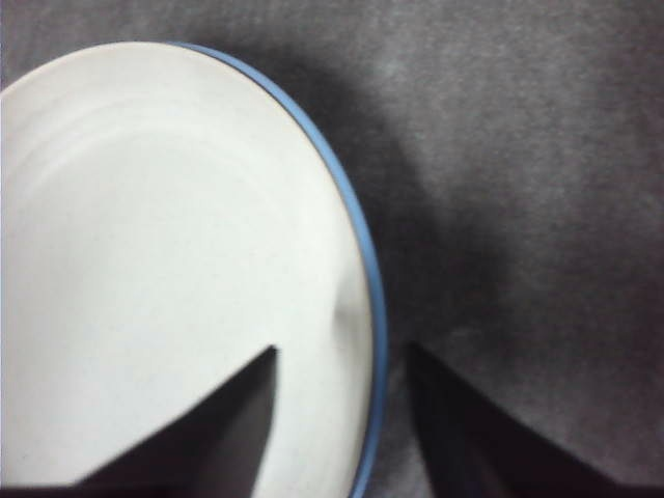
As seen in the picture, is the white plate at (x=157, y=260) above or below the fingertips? Above
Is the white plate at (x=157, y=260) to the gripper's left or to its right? Left
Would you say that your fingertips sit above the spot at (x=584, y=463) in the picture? Yes
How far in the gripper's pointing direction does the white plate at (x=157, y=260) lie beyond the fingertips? About 5.9 centimetres
